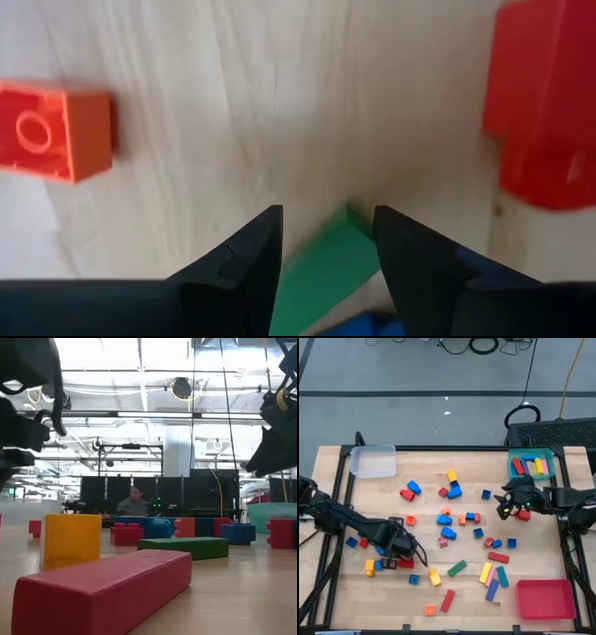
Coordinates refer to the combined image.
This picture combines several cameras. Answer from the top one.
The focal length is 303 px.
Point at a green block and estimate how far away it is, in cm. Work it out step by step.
Position in the image: (325, 271)
Opposite edges: (293, 252), (340, 301)
Size in pixels = sqrt((340 - 293)**2 + (301 - 252)**2) = 68 px
Real size ~ 2.8 cm
Distance = focal length * real size / size in pixels = 303 * 2.8 / 68 = 12.5 cm
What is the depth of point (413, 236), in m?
0.079
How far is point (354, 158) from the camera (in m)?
0.115
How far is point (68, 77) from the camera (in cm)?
12.0
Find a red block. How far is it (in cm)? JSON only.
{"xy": [545, 111], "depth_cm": 7.5}
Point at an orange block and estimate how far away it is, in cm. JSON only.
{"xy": [56, 130], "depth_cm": 10.3}
